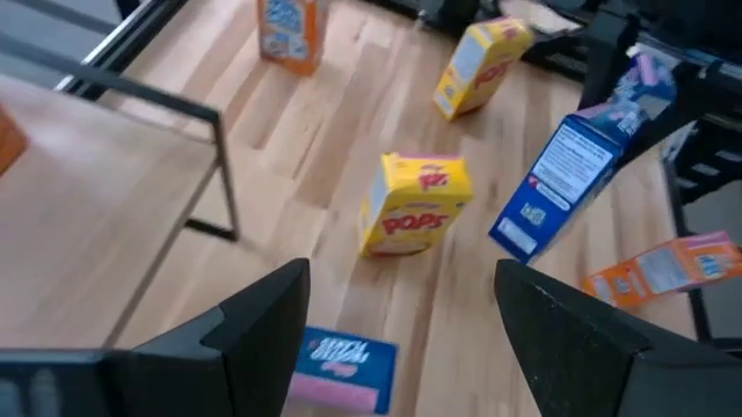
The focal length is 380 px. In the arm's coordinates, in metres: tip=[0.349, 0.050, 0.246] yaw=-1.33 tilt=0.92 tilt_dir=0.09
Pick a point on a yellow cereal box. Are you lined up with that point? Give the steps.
Yellow cereal box: at (419, 196)
Where the gripper would land, going straight down: (347, 359)
Error right in the image ≈ 0.052 m
Error up in the image ≈ 0.123 m
Image right, in the arm's axes = (cos(yaw), sin(yaw)) = (cos(-1.33), sin(-1.33)) = (0.238, -0.971)
Image up, in the arm's axes = (-sin(yaw), cos(yaw)) = (0.971, 0.238)
Move = error right × image right + error up × image up = 0.052 × (0.238, -0.971) + 0.123 × (0.971, 0.238) = (0.132, -0.021) m
New position = tip + move = (0.349, 0.050) + (0.132, -0.021) = (0.481, 0.029) m
Distance to move = √(0.132² + (-0.021)²) = 0.134 m
Lined up (within 0.02 m)? 0.134 ≥ 0.02, so no
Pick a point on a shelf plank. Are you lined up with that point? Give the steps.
Shelf plank: at (101, 185)
Where the gripper would land, going straight down: (347, 359)
Error right in the image ≈ -0.148 m
Error up in the image ≈ 0.082 m
Image right, in the arm's axes = (cos(yaw), sin(yaw)) = (cos(-1.33), sin(-1.33)) = (0.238, -0.971)
Image up, in the arm's axes = (-sin(yaw), cos(yaw)) = (0.971, 0.238)
Move = error right × image right + error up × image up = -0.148 × (0.238, -0.971) + 0.082 × (0.971, 0.238) = (0.044, 0.163) m
New position = tip + move = (0.349, 0.050) + (0.044, 0.163) = (0.393, 0.213) m
Distance to move = √(0.044² + 0.163²) = 0.169 m
Lined up (within 0.02 m)? 0.169 ≥ 0.02, so no
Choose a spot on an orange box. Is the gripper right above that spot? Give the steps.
Orange box: at (691, 261)
Where the gripper would land, going straight down: (347, 359)
Error right in the image ≈ 0.295 m
Error up in the image ≈ 0.090 m
Image right, in the arm's axes = (cos(yaw), sin(yaw)) = (cos(-1.33), sin(-1.33)) = (0.238, -0.971)
Image up, in the arm's axes = (-sin(yaw), cos(yaw)) = (0.971, 0.238)
Move = error right × image right + error up × image up = 0.295 × (0.238, -0.971) + 0.090 × (0.971, 0.238) = (0.158, -0.265) m
New position = tip + move = (0.349, 0.050) + (0.158, -0.265) = (0.507, -0.215) m
Distance to move = √(0.158² + (-0.265)²) = 0.309 m
Lined up (within 0.02 m)? 0.309 ≥ 0.02, so no
